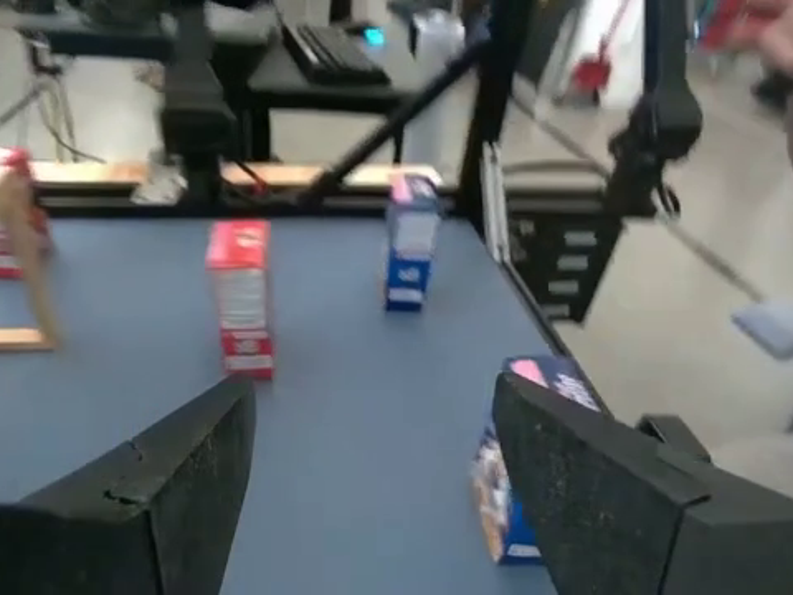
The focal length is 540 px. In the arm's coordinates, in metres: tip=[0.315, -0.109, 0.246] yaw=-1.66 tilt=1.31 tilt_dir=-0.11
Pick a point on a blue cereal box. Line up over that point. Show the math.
Blue cereal box: pixel (413, 209)
Where the gripper would land: below the picture
Offset right in the picture ≈ 0.074 m
Offset up in the picture ≈ 0.371 m
Picture right, in the arm's axes = (cos(yaw), sin(yaw)) = (cos(-1.66), sin(-1.66)) = (-0.089, -0.996)
Picture up, in the arm's axes = (-sin(yaw), cos(yaw)) = (0.996, -0.089)
Move = offset right × picture right + offset up × picture up = 0.074 × (-0.089, -0.996) + 0.371 × (0.996, -0.089) = (0.363, -0.107) m
New position = tip + move = (0.315, -0.109) + (0.363, -0.107) = (0.678, -0.216) m
Distance to move = √(0.363² + (-0.107)²) = 0.378 m
Lined up already (within 0.02 m)? 0.378 ≥ 0.02, so no
